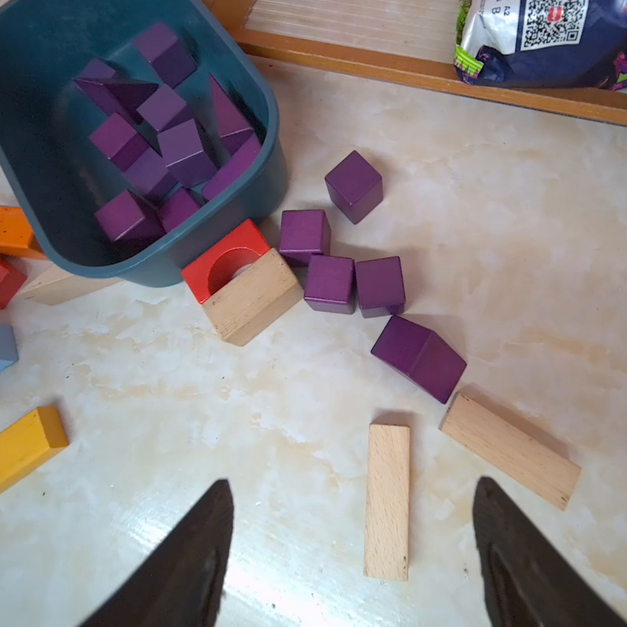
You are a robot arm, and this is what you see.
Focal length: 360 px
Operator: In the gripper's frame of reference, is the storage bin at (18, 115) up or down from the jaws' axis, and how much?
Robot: up by 8.2 cm
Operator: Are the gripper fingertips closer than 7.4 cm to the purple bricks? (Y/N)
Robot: N
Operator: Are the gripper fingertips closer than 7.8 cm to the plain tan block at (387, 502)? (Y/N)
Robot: N
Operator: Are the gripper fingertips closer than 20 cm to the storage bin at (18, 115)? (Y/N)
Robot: N
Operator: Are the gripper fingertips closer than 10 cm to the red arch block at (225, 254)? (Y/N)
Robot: N
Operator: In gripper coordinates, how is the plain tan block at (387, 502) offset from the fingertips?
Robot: right by 2.1 cm, then down by 10.5 cm, then forward by 7.4 cm
